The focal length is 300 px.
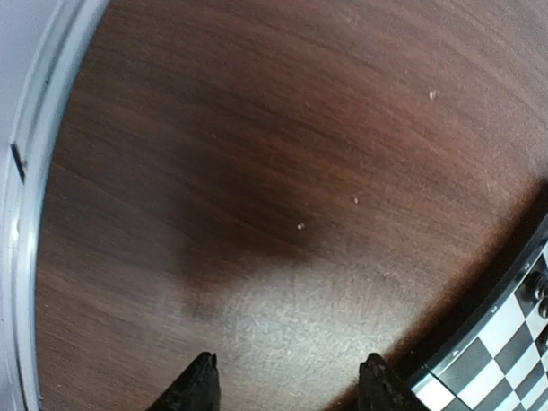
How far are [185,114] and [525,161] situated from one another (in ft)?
0.599

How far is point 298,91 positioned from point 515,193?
136 millimetres

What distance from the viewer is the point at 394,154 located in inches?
4.82

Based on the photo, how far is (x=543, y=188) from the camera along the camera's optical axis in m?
0.139

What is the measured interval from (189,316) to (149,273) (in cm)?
2.6

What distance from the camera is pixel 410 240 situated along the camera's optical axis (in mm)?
130

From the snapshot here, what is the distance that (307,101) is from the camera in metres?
0.115

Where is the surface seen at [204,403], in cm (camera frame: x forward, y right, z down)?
(7.9, -2.2, 6.2)

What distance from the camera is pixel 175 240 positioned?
0.117 m

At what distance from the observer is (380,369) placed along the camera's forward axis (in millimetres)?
76

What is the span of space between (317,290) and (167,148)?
3.40 inches

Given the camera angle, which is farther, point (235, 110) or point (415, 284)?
point (415, 284)

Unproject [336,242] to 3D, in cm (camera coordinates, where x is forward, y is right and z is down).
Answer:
(12.5, 2.7, 1.6)

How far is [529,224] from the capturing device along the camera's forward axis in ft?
0.440

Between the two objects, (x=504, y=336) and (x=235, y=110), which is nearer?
(x=235, y=110)

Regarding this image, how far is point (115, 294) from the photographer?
118mm

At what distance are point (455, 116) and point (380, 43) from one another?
50 mm

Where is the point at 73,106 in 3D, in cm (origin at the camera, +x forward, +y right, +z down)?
(10.3, -8.4, -4.2)

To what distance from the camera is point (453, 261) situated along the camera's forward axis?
135 mm

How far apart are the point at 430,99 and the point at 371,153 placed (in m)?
0.041
